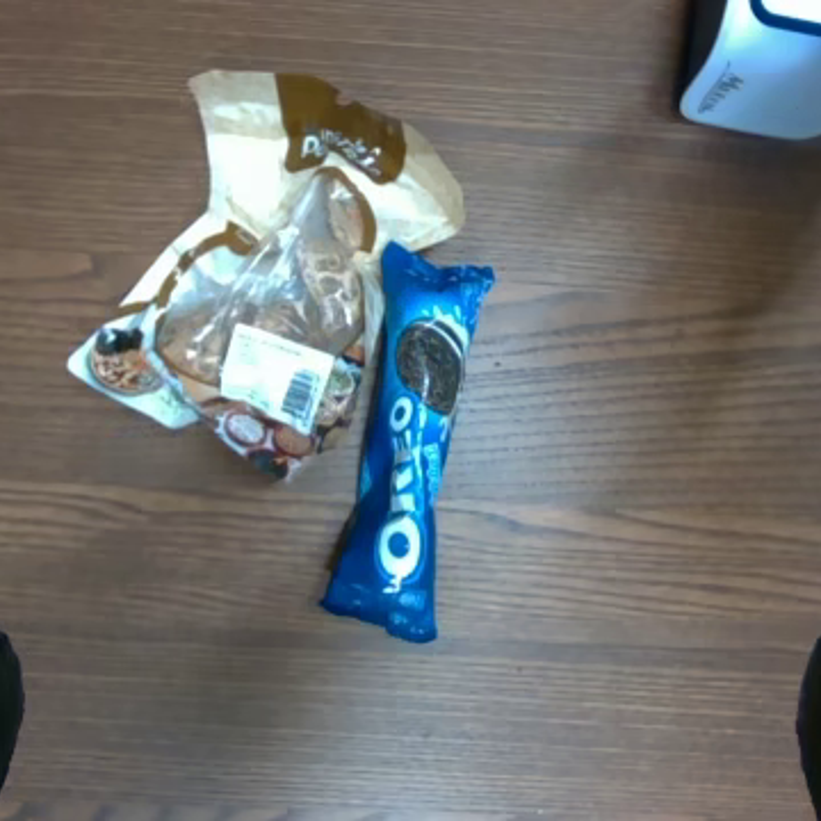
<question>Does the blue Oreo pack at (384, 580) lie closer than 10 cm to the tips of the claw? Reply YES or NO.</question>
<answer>NO</answer>
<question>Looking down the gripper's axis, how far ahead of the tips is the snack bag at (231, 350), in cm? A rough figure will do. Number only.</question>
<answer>25</answer>
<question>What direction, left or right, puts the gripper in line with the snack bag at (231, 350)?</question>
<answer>left</answer>
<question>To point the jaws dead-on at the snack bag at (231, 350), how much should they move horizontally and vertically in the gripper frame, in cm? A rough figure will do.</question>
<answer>left 8, then down 5</answer>
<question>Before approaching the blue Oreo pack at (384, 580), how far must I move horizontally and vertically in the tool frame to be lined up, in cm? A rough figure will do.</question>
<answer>left 1, then down 16</answer>
